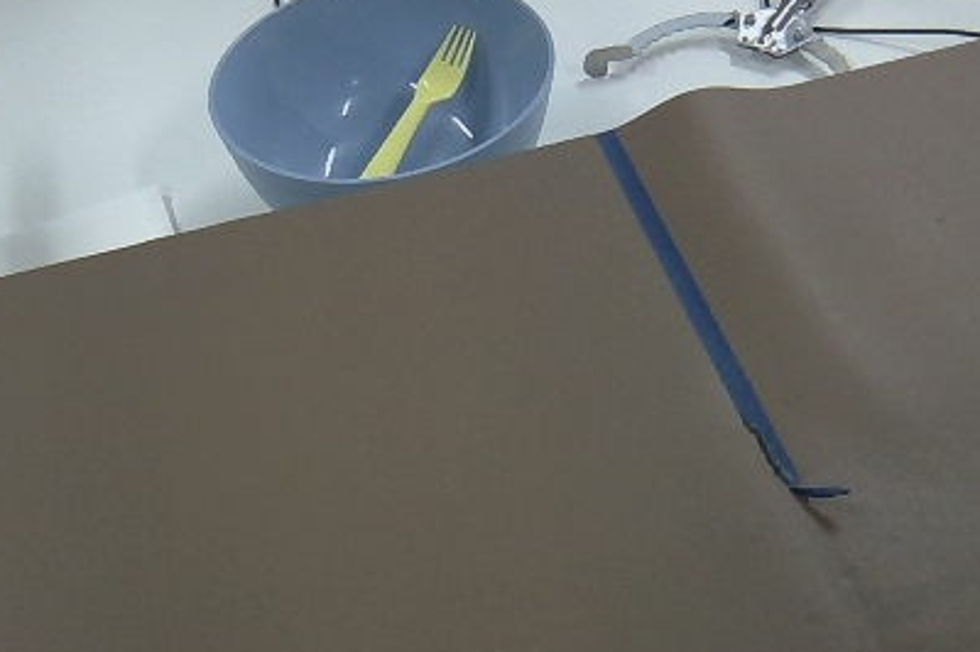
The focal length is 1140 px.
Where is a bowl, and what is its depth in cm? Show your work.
Pixel: (307, 91)
Edges: (215, 121), (550, 37)
Apparent size = √((550 − 215)² + (121 − 37)²) = 345 px
Real size ≈ 19.4 cm
Distance from the camera = focal length × real size / apparent size = 1140 × 19.4 / 345 = 64.1 cm
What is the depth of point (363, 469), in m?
0.462
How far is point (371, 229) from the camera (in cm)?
54.9
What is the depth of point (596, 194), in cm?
54.5
